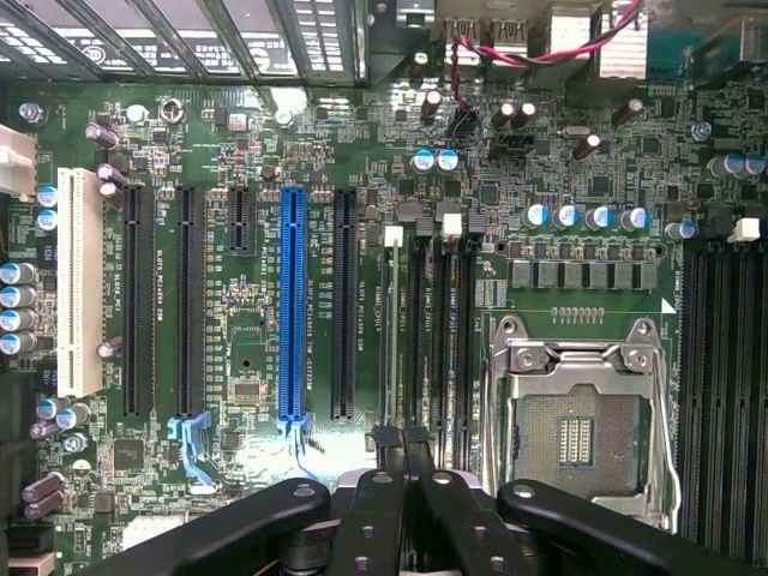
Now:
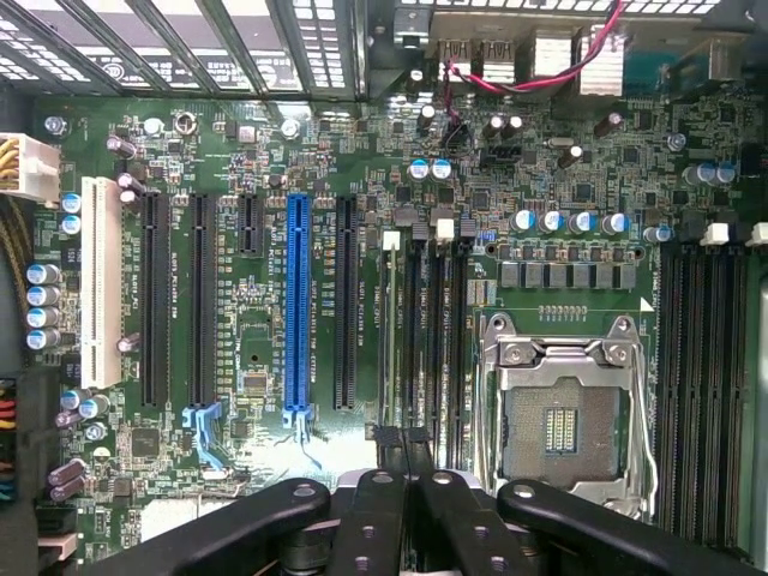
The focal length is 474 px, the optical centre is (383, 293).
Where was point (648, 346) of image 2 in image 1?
[670, 350]
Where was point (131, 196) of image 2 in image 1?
[112, 188]
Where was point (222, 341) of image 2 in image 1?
[211, 345]
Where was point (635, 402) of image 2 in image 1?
[656, 411]
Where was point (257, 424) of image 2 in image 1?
[249, 434]
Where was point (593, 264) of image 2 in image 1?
[611, 263]
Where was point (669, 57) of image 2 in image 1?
[694, 38]
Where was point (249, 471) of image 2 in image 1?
[240, 485]
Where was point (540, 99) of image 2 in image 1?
[554, 84]
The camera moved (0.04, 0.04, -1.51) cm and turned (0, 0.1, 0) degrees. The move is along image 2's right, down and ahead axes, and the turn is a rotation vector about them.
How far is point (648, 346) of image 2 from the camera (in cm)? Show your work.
Match in image 1: (670, 350)
Lens distortion: small
With the camera's turn undone = (670, 350) rotated by (0, -0.1, 0) degrees = (669, 350)
Parallax in x = 669 - 648 = 21 px
Pixels from centre = 669 - 383 = 286 px
Depth = (focal length × move right - pixels from centre × move ahead) / parallax = (474 × 0.04 - 286 × (-1.51)) / 21 = (18.96 - (-431.86)) / 21 = 450.82 / 21 = 21.5 cm
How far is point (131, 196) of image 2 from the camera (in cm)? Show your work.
Match in image 1: (112, 188)
Lens distortion: small
With the camera's turn undone = (112, 188) rotated by (0, -0.1, 0) degrees = (111, 188)
Parallax in x = 111 - 131 = -20 px
Pixels from centre = 111 - 383 = -272 px
Depth = (focal length × move right - pixels from centre × move ahead) / parallax = (474 × 0.04 - (-272) × (-1.51)) / (-20) = (18.96 - 410.72) / (-20) = -391.76 / (-20) = 19.6 cm
